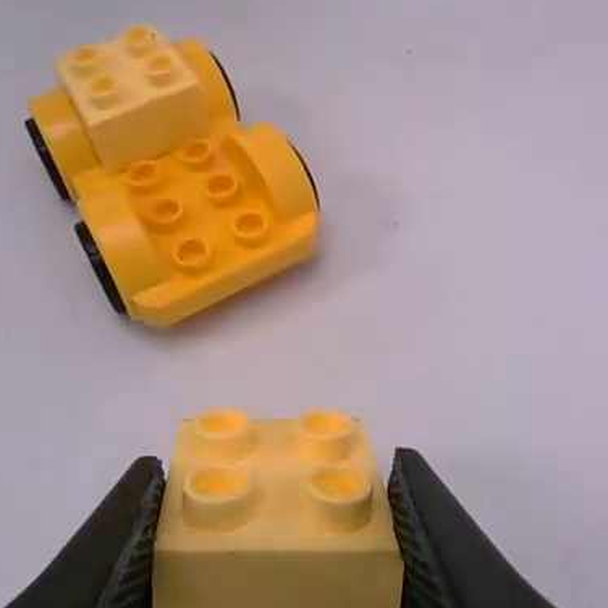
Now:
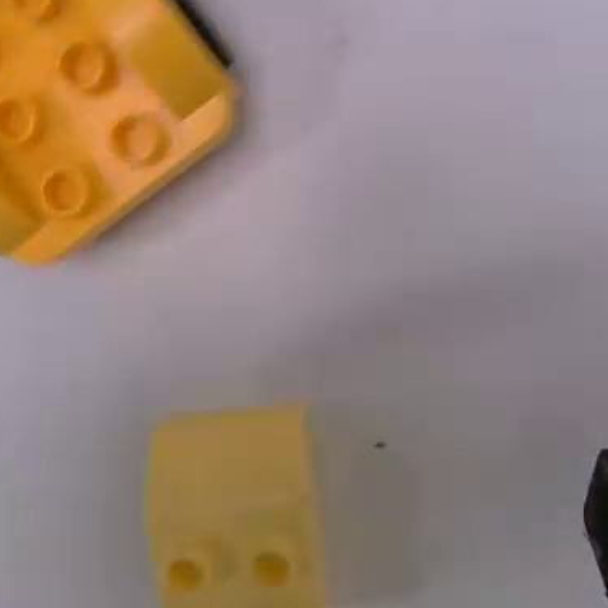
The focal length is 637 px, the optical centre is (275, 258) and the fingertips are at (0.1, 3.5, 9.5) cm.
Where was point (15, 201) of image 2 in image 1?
[158, 252]
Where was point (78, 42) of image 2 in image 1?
[220, 175]
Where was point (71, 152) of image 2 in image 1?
[201, 233]
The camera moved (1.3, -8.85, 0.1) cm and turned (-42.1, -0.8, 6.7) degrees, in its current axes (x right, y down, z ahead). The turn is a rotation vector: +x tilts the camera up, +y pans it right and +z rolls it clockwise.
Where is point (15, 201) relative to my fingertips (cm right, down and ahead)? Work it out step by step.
Same point in image 1: (158, 252)
Lens distortion: small
With the camera's turn undone = (158, 252) rotated by (42.1, 0.8, -6.7) degrees = (94, -304)
Parallax in y = -304 - 201 = -505 px
Pixels from centre = -304 - 258 = -562 px
Depth = (focal length * move down - pixels from centre * move ahead) / parallax = (637 * (-8.85) - (-562) * 0.1) / (-505) = (-5637.45 - (-56.2)) / (-505) = -5581.25 / (-505) = 11.1 cm
Right of the camera = (x - centre x) * depth / focal length = (15 - 275) * 11.1 / 637 = -4.5 cm
Down from the camera = (y - centre y) * depth / focal length = (201 - 258) * 11.1 / 637 = -1.0 cm
Offset = (right, down, depth) - fingertips = (-4.5, -1.0, 11.1) - (0.1, 3.5, 9.5) = (-4.6, -4.5, 1.6) cm
Is that point where the fingertips would close? no
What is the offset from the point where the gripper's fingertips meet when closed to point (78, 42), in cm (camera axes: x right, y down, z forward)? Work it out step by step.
Same point in image 1: (220, 175)
Lens distortion: small
With the camera's turn undone = (220, 175) rotated by (42.1, 0.8, -6.7) degrees = (151, -473)
Parallax in y = -473 - 42 = -515 px
Pixels from centre = -473 - 258 = -731 px
Depth = (focal length * move down - pixels from centre * move ahead) / parallax = (637 * (-8.85) - (-731) * 0.1) / (-515) = (-5637.45 - (-73.1)) / (-515) = -5564.35 / (-515) = 10.8 cm
Right of the camera = (x - centre x) * depth / focal length = (78 - 275) * 10.8 / 637 = -3.3 cm
Down from the camera = (y - centre y) * depth / focal length = (42 - 258) * 10.8 / 637 = -3.7 cm
Offset = (right, down, depth) - fingertips = (-3.3, -3.7, 10.8) - (0.1, 3.5, 9.5) = (-3.4, -7.2, 1.3) cm
Is that point where the fingertips would close? no
